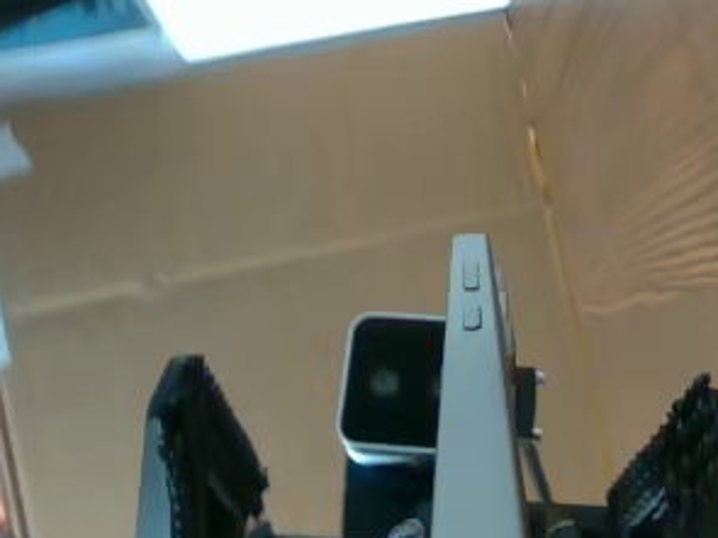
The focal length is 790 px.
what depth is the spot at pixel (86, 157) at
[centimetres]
84.2 centimetres.
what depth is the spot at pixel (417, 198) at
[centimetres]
82.6 centimetres.
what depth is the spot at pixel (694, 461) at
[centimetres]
12.8 centimetres.
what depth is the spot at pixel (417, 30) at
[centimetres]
84.1 centimetres.
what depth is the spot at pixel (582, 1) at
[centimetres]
58.2 centimetres.
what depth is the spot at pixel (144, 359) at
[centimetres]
81.9 centimetres.
